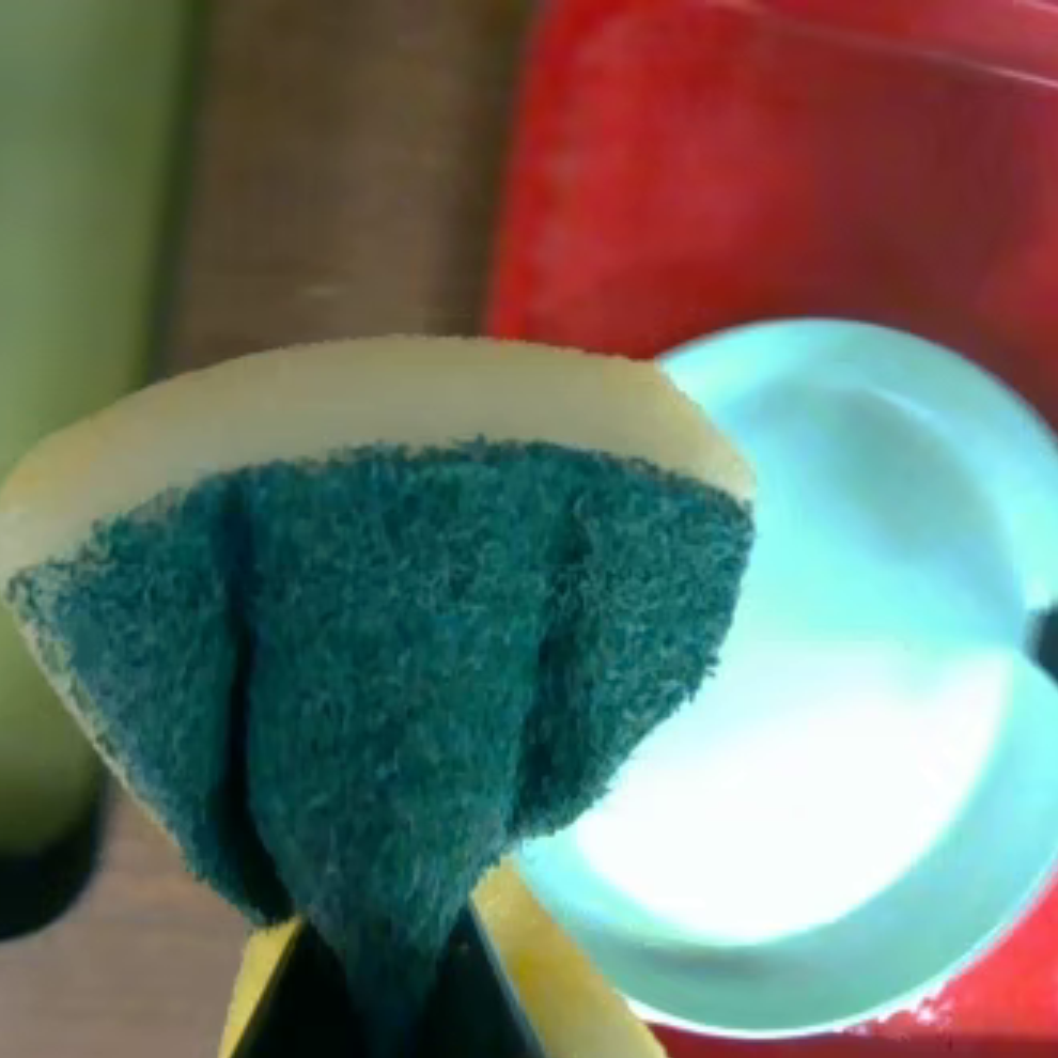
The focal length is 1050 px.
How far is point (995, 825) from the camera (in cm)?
29.9
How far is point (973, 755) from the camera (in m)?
0.299
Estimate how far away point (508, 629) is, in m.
0.071
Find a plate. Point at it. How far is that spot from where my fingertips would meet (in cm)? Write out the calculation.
Where the fingertips would meet: at (389, 949), depth ~ 9.5 cm
Plate: at (822, 844), depth ~ 29.5 cm
Ahead = object depth - fingertip depth = 29.5 - 9.5 = 20.0 cm
Right of the fingertips ~ 12.1 cm
Down from the fingertips ~ 4.1 cm
Total distance = sqrt(ahead**2 + right**2 + down**2) = sqrt(20.0**2 + 12.1**2 + 4.1**2) = 23.7 cm
